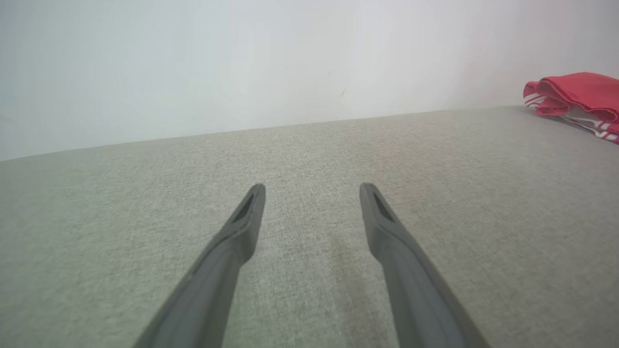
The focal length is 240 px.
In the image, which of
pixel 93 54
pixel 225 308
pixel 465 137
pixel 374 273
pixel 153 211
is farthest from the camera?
pixel 93 54

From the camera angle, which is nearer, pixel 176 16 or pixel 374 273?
pixel 374 273

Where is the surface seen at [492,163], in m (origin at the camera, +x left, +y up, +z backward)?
(-0.171, 0.020, -0.217)

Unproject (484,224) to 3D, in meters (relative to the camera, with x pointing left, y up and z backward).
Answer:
(-0.113, -0.026, -0.150)

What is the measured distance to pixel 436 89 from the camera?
1.835ft

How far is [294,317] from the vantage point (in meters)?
0.103

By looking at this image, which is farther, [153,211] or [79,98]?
[79,98]

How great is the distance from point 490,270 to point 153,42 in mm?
502

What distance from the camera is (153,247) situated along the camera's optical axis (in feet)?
0.431

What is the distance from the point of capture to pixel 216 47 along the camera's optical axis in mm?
390

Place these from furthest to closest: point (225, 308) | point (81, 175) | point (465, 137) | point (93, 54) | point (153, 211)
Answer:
point (93, 54) → point (465, 137) → point (81, 175) → point (153, 211) → point (225, 308)

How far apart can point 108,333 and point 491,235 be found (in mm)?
208

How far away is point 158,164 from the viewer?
0.695 feet

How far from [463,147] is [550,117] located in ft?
0.845

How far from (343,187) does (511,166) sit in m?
0.167

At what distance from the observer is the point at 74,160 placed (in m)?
0.227

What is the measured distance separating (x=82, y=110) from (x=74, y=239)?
37.1 cm

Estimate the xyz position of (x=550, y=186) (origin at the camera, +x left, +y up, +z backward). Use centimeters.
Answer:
(-20.0, -0.2, -18.7)

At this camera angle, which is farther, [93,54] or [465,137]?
[93,54]

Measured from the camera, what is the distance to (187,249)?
5.15 inches

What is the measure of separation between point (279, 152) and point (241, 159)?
3.7 cm

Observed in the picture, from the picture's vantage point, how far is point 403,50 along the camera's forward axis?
488mm

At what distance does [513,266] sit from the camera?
0.410ft
